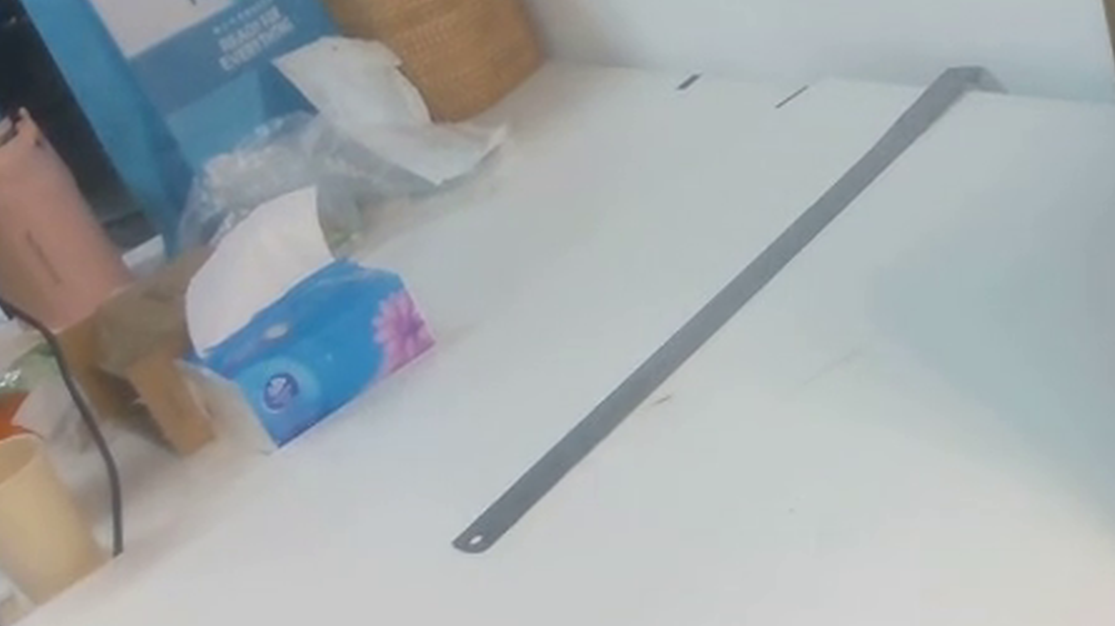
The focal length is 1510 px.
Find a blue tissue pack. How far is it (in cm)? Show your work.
Location: (349, 324)
Opposite edges: (211, 416), (404, 290)
Size in the image = √((404 − 211)² + (416 − 290)²) = 230 px
Real size ≈ 15.5 cm
Distance from the camera = focal length × real size ÷ size in the image = 1510 × 15.5 ÷ 230 = 101.8 cm
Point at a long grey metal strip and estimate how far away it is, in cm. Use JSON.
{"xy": [955, 81], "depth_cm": 109.5}
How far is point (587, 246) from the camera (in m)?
1.10
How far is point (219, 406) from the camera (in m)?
1.02
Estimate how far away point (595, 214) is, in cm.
114.9
